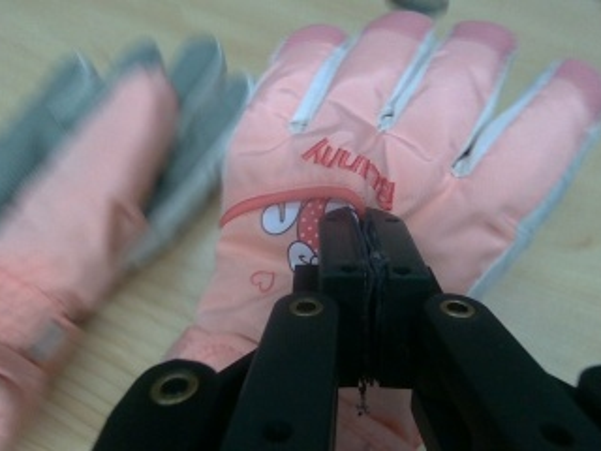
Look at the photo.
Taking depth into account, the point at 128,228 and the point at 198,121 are 2.5 in apart.
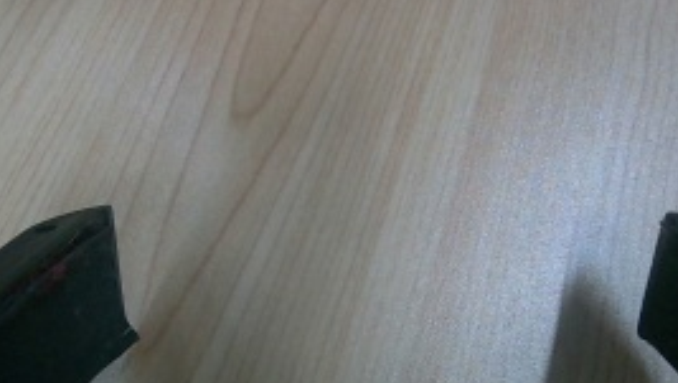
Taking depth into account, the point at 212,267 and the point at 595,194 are 3.1 in apart.
